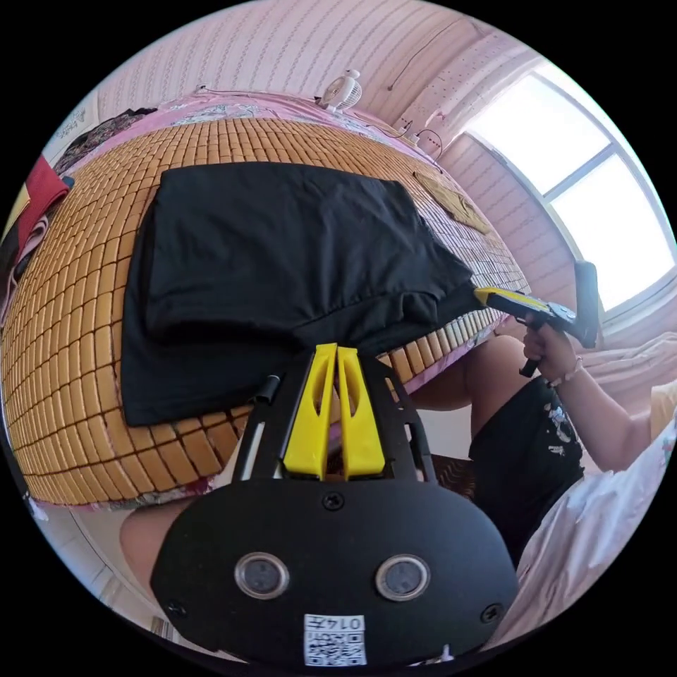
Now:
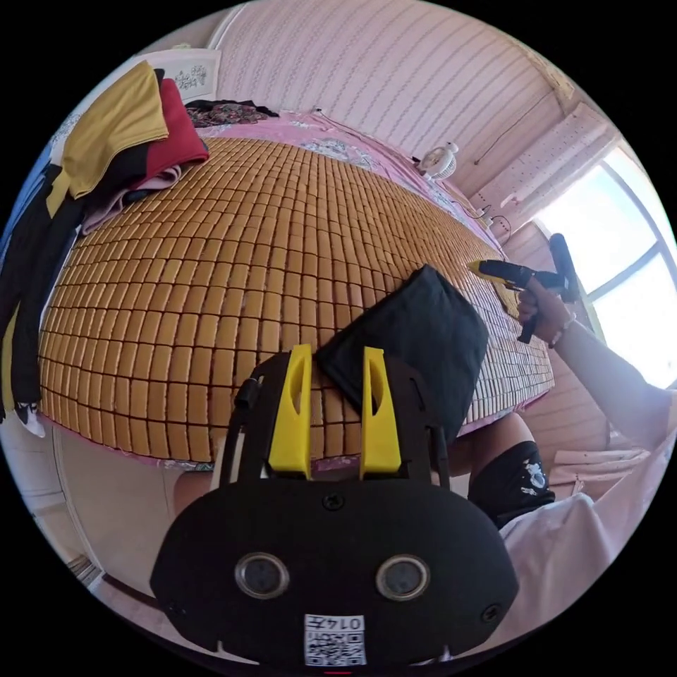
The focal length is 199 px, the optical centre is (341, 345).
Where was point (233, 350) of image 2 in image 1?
[79, 377]
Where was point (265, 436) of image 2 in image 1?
on the gripper
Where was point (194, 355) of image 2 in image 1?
[61, 395]
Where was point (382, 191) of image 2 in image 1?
[262, 130]
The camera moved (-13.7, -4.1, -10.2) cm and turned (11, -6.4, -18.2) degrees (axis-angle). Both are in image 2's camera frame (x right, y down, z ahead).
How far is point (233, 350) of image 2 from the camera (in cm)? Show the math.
In image 1: (79, 377)
Lens distortion: too large to triangulate
Depth by eye ~ 22.4 cm
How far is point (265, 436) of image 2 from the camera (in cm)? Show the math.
In image 1: it moves with the camera, so can't triangulate
Depth by eye ~ 6.8 cm
